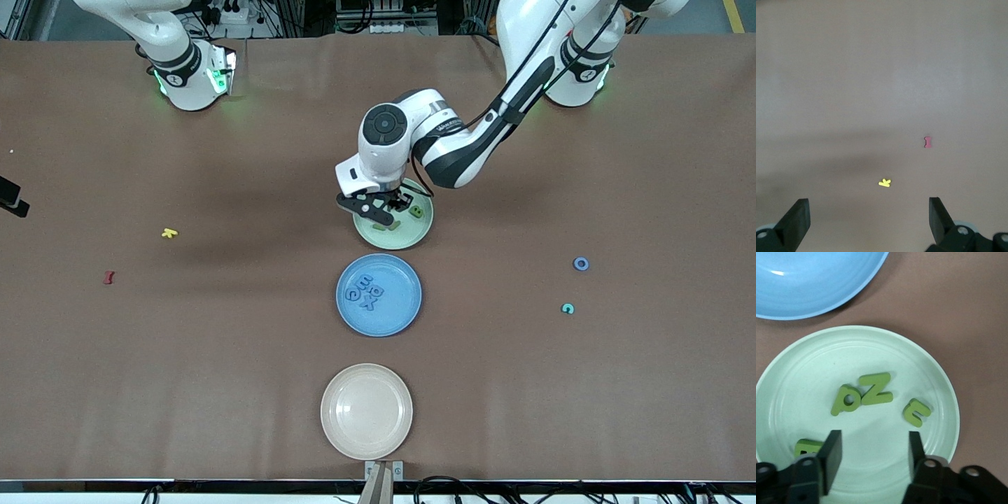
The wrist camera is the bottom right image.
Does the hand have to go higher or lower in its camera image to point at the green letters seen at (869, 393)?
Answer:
up
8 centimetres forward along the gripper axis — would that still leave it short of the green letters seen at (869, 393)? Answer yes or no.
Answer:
no
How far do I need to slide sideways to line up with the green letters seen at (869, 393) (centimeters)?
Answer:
0.9 to the left
